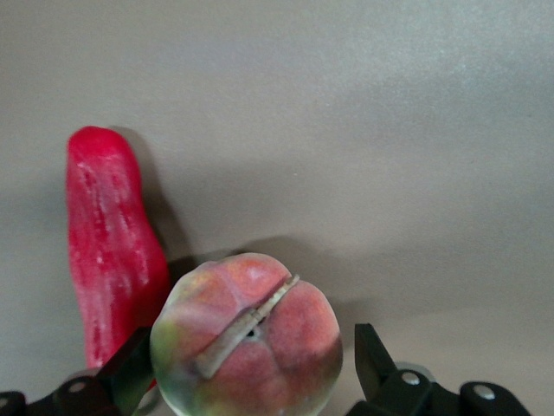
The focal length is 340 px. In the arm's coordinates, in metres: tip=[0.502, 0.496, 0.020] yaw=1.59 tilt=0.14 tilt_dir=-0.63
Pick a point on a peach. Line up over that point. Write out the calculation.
Peach: pixel (245, 338)
Going straight down, the gripper lands at: (257, 331)
Offset right in the image ≈ 0.001 m
Offset up in the image ≈ 0.021 m, after correcting for the viewing angle (in raw pixels, the point is below the landing spot)
Image right, in the arm's axes = (cos(yaw), sin(yaw)) = (cos(1.59), sin(1.59)) = (-0.019, 1.000)
Image up, in the arm's axes = (-sin(yaw), cos(yaw)) = (-1.000, -0.019)
Move = offset right × image right + offset up × image up = 0.001 × (-0.019, 1.000) + 0.021 × (-1.000, -0.019) = (-0.021, 0.001) m
Goal = tip + move = (0.502, 0.496) + (-0.021, 0.001) = (0.481, 0.497) m
Length of the move = √((-0.021)² + 0.001²) = 0.021 m
Lined up before moving (within 0.02 m)? 0.021 ≥ 0.02, so no
